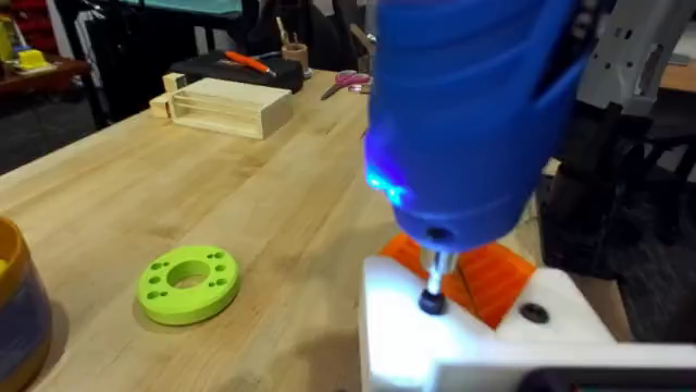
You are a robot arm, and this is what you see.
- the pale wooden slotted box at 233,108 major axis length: 21.0 cm
